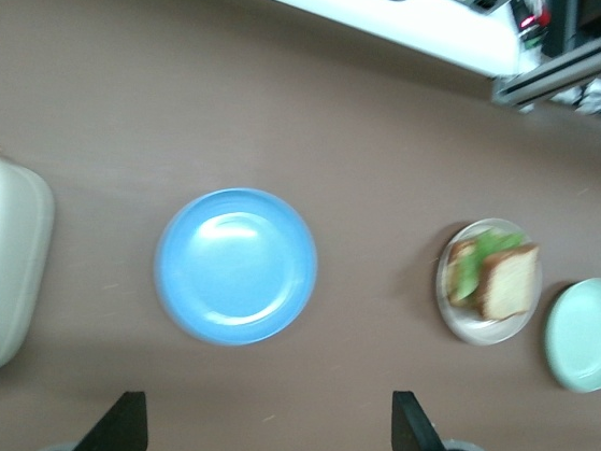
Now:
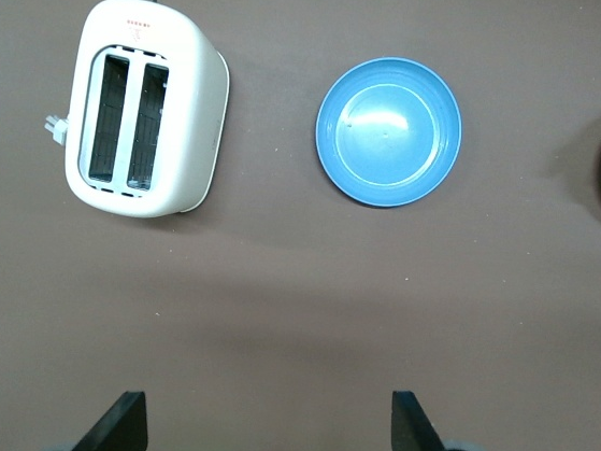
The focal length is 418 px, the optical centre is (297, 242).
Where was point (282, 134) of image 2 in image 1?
[119, 267]
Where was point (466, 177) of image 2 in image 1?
[322, 303]
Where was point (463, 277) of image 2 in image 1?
[328, 406]
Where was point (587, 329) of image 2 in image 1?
[443, 440]
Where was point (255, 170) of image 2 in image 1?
[84, 311]
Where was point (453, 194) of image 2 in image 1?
[311, 321]
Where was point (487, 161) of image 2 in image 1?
[341, 286]
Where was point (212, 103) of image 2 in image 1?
[21, 245]
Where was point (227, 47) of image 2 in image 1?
[48, 169]
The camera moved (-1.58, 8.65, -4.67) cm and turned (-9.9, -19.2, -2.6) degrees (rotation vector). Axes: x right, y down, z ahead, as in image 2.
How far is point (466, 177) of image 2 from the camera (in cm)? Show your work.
Match in image 1: (322, 303)
Lens distortion: small
With the camera's turn undone = (322, 303) rotated by (9.9, 19.2, 2.6) degrees = (469, 236)
Parallax in y = 236 - 177 = 59 px
Pixels from centre = 236 - 242 = -6 px
Depth = (focal length * move down - pixels from centre * move ahead) / parallax = (418 * 8.65 - (-6) * (-4.67)) / 59 = (3615.7 - 28.02) / 59 = 3587.68 / 59 = 60.8 cm
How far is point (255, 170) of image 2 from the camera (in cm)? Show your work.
Match in image 1: (84, 311)
Lens distortion: small
With the camera's turn undone = (84, 311) rotated by (9.9, 19.2, 2.6) degrees = (240, 229)
Parallax in y = 229 - 170 = 59 px
Pixels from centre = 229 - 242 = -13 px
Depth = (focal length * move down - pixels from centre * move ahead) / parallax = (418 * 8.65 - (-13) * (-4.67)) / 59 = (3615.7 - 60.71) / 59 = 3554.99 / 59 = 60.3 cm
